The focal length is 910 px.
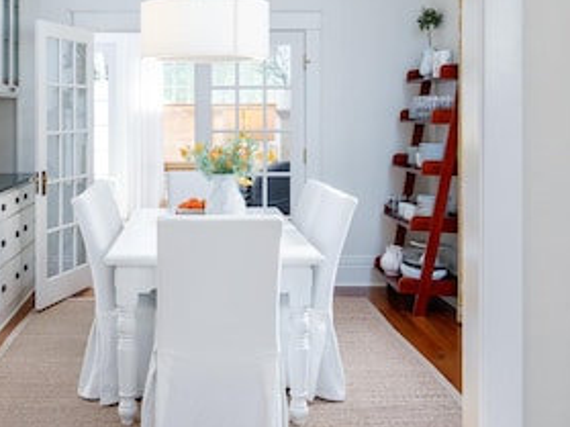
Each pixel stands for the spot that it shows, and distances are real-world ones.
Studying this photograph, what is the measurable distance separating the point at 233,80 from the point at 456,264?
2.08 metres

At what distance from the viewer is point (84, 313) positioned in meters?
5.57

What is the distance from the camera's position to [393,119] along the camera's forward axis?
21.8ft

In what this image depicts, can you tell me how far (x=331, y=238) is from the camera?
3.74m

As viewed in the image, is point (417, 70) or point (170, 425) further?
point (417, 70)

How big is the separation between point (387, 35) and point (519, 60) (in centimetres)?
438

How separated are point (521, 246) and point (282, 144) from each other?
448 cm

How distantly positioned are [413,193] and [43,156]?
2.59 meters

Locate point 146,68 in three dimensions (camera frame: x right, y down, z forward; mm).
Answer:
(-1074, -1121, 6919)

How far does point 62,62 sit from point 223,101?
139 cm

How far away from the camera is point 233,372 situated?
10.6 ft

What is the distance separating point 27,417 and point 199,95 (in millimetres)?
3543

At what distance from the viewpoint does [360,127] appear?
662 cm

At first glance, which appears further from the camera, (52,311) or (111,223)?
(52,311)

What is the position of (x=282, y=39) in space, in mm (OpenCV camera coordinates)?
(-20, -1258, 6574)

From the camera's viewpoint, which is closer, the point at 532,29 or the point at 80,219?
the point at 532,29

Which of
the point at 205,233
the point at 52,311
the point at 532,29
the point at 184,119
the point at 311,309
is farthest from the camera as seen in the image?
the point at 184,119

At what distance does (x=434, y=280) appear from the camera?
5.77 metres

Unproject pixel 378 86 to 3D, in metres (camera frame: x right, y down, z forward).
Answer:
(0.67, -0.91, 6.61)

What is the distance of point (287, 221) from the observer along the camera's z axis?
4.86m

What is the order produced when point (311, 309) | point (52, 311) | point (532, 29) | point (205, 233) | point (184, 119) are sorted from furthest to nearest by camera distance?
point (184, 119) > point (52, 311) > point (311, 309) > point (205, 233) > point (532, 29)

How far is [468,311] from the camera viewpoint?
241 cm

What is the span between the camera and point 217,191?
419 centimetres
